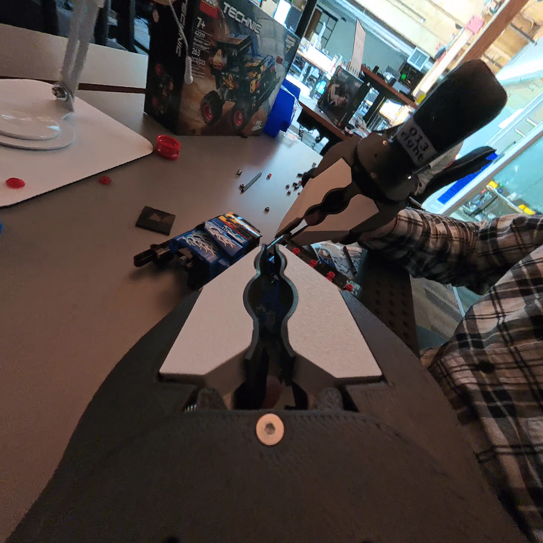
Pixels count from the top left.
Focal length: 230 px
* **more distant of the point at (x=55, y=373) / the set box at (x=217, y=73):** the set box at (x=217, y=73)
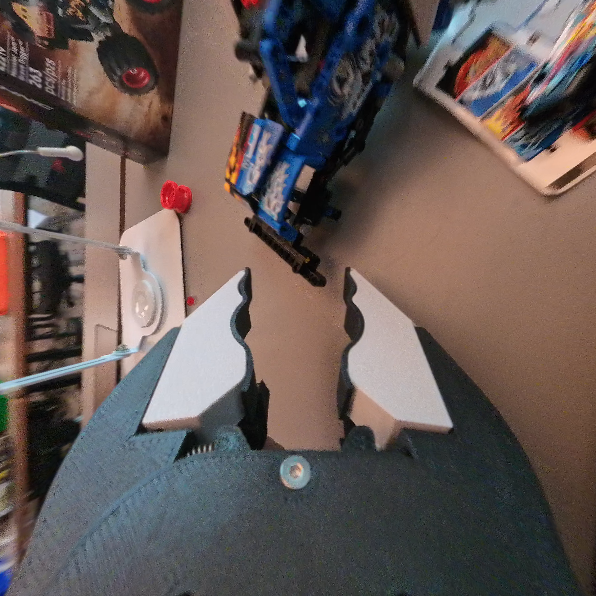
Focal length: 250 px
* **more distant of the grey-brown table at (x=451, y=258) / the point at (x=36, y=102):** the point at (x=36, y=102)
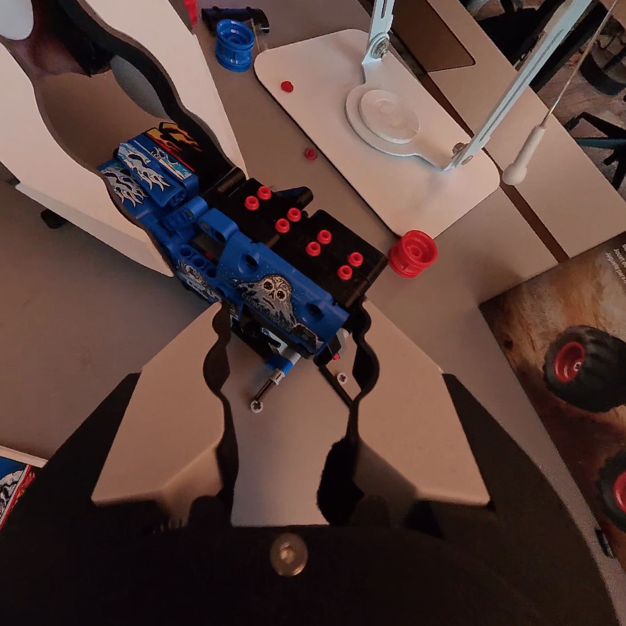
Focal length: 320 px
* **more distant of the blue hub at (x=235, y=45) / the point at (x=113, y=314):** the blue hub at (x=235, y=45)
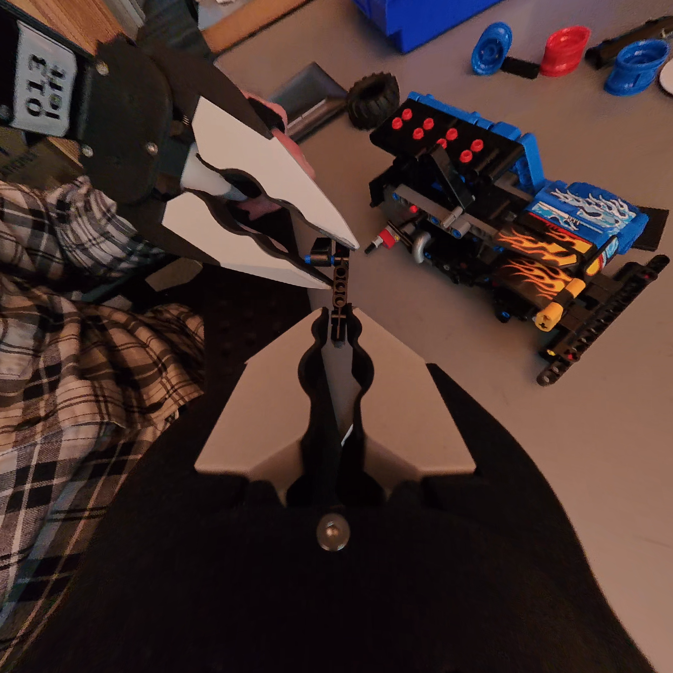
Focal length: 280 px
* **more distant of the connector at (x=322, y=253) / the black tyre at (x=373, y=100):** the black tyre
